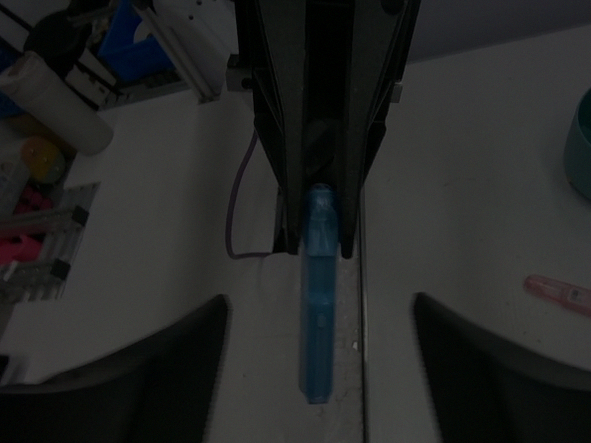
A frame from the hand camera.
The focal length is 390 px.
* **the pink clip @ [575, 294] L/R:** right
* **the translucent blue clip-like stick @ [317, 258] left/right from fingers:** 0.1 centimeters to the left
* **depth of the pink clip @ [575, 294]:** 41.7 centimeters
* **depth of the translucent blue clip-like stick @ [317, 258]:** 12.7 centimeters
